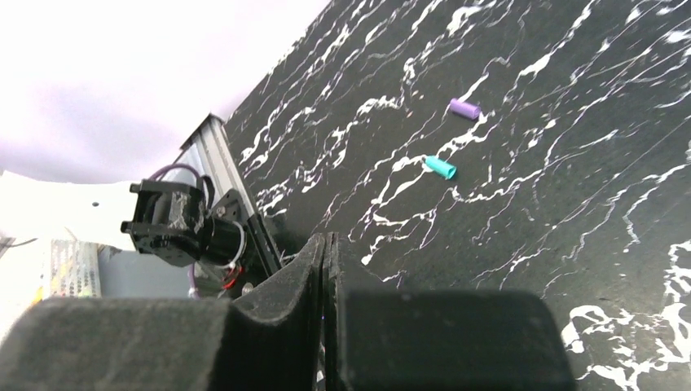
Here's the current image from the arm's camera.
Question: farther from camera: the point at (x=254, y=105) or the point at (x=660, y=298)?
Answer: The point at (x=254, y=105) is more distant.

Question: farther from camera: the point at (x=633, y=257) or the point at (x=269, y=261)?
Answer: The point at (x=269, y=261) is more distant.

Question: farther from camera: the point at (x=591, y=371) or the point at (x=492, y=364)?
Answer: The point at (x=591, y=371) is more distant.

